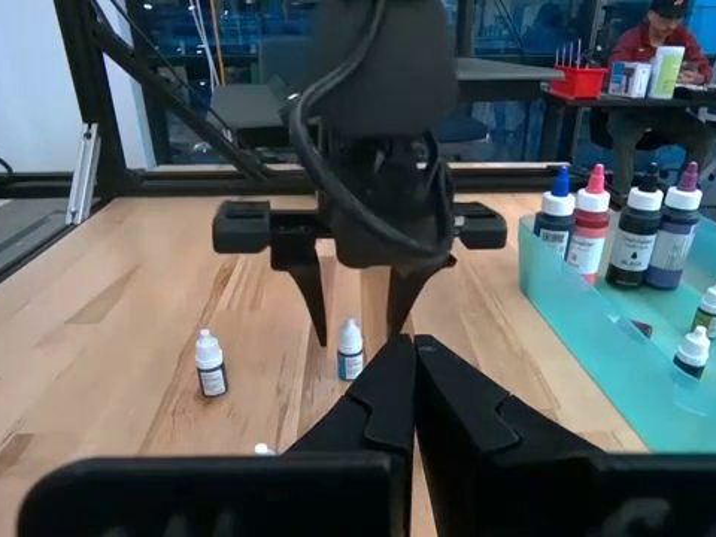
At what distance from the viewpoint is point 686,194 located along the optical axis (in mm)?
426

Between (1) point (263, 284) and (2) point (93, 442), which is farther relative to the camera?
(1) point (263, 284)

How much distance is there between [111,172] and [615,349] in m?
0.70

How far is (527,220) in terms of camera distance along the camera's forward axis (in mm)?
463

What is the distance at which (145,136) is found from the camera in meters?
3.18

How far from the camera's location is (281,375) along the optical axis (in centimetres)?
35.7

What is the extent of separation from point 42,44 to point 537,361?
9.318 ft

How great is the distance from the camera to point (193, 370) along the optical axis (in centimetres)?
36.4

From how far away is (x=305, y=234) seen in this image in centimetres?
29.0

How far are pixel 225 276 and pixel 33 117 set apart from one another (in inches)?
96.38

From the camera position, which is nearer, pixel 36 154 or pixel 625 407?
pixel 625 407

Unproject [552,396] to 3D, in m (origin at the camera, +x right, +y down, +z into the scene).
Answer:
(0.136, 0.089, 0.333)

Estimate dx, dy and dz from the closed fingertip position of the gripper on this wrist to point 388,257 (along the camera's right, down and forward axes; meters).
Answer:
(0.002, -0.025, 0.131)

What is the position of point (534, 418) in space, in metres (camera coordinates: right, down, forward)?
(0.024, 0.021, 0.066)

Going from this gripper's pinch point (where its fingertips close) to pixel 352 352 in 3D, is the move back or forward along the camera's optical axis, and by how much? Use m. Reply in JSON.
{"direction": "forward", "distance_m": 0.232}

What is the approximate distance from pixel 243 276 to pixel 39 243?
0.26 metres

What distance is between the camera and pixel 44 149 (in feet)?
8.02

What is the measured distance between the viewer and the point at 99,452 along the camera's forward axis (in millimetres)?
292

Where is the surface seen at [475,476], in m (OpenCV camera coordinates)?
(0.015, 0.027, 0.061)

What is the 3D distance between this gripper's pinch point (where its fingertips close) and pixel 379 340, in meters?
0.29

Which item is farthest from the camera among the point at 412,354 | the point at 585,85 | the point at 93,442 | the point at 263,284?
the point at 585,85

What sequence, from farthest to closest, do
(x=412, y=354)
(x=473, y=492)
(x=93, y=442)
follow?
(x=93, y=442) → (x=412, y=354) → (x=473, y=492)

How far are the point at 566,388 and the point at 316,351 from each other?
0.611 ft

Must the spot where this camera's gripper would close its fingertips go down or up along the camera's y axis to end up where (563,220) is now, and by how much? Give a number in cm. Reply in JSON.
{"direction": "up", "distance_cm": 6.1}

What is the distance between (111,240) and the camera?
1.933 ft

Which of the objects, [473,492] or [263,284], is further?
[263,284]

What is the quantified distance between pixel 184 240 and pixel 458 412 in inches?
22.35
